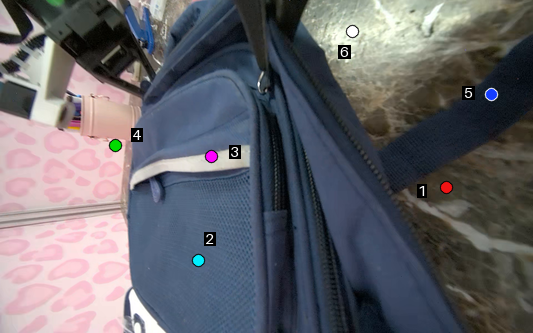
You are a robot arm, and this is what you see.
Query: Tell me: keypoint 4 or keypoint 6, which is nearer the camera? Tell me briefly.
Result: The closer one is keypoint 6.
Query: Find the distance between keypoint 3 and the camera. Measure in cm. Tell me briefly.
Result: Somewhere near 11.0 centimetres.
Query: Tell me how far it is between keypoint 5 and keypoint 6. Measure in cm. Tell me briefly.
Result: That's roughly 9.0 centimetres.
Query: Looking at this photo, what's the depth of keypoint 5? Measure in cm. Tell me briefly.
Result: Roughly 8.7 centimetres.
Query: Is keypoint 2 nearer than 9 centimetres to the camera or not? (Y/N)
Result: N
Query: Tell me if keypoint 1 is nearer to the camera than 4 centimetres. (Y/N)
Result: N
